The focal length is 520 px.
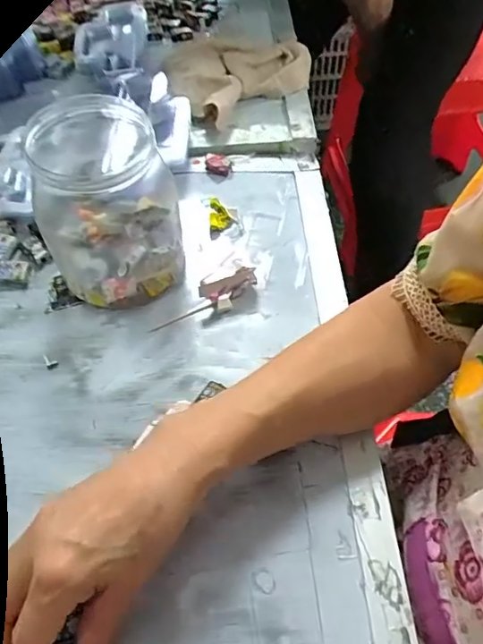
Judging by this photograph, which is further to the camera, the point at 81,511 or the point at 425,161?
the point at 425,161

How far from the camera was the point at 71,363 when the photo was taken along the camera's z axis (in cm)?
38.8

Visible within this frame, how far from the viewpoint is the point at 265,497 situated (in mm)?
335

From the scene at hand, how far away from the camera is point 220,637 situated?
29.4 centimetres

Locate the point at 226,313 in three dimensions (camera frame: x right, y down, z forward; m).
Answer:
(-0.012, -0.007, 0.408)

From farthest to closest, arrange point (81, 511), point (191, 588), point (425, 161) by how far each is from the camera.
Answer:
point (425, 161), point (191, 588), point (81, 511)

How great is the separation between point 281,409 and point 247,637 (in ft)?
0.426

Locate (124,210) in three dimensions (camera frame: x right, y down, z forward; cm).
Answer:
(-9.2, -8.8, 41.0)

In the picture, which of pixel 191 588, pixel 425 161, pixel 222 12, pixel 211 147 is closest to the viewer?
pixel 191 588

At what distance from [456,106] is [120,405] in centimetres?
79.5

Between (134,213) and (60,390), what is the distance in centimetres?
14.7

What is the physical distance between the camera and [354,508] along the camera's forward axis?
33.0 centimetres

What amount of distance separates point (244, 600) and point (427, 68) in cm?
84.9

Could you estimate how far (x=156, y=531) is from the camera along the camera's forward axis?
0.880ft

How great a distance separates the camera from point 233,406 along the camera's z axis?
0.305m

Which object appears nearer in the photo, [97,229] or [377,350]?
[377,350]

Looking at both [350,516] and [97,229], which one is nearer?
[350,516]

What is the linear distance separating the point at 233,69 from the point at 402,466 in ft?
1.421

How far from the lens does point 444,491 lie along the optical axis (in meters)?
0.344

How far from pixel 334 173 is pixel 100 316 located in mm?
925

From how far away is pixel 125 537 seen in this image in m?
0.262

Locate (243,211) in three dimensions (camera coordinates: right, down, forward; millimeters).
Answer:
(2, -100, 468)

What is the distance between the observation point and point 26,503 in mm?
339
